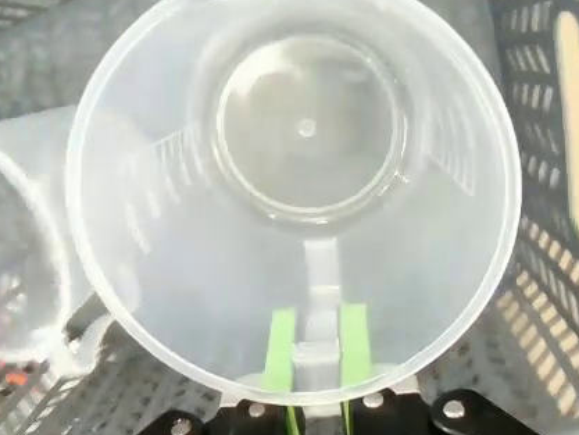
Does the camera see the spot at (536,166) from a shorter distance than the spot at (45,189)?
No
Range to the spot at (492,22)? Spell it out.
Twenty-two centimetres
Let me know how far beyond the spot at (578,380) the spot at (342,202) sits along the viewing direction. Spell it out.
Four centimetres
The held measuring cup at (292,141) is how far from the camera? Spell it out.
Twenty-one centimetres
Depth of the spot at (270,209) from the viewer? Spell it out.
Twenty-two centimetres
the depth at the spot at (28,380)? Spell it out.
Twenty-six centimetres
